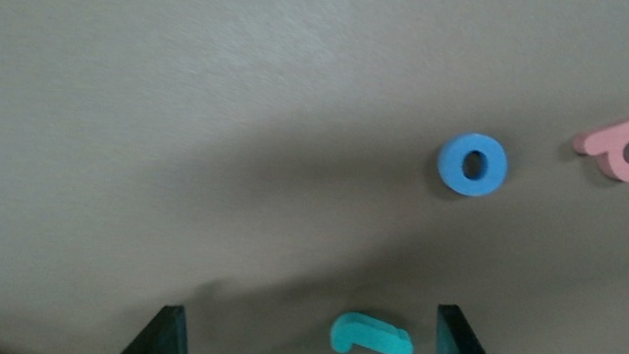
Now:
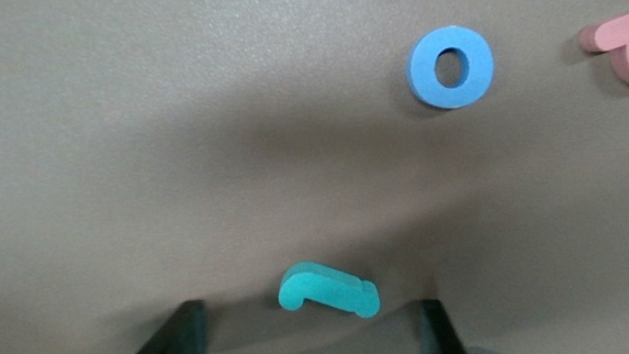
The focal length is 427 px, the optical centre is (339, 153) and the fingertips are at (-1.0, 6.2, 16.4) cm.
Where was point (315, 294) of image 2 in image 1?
[361, 340]
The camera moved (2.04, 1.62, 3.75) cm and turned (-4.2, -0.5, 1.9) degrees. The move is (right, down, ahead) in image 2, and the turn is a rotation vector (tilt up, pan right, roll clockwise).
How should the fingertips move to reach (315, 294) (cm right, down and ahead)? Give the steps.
In image 1: (361, 340)
Lens distortion: small
Corrected for the turn = (361, 340) rotated by (4.2, 0.5, -1.9) degrees = (370, 303)
Disparity in x = 370 - 315 = 55 px
Pixels from centre = 370 - 339 = 31 px
Depth = (focal length · move right - pixels from centre · move ahead) / disparity = (427 · 2.04 - 31 · 3.75) / 55 = (871.08 - 116.25) / 55 = 754.83 / 55 = 13.7 cm
Right of the camera = (x - centre x) · depth / focal length = (315 - 339) · 13.7 / 427 = -0.8 cm
Down from the camera = (y - centre y) · depth / focal length = (294 - 153) · 13.7 / 427 = 4.5 cm
From the fingertips = (right, down, depth) - fingertips = (-0.8, 4.5, 13.7) - (-1.0, 6.2, 16.4) = (0.2, -1.7, -2.7) cm
Is that point where the fingertips would close? no
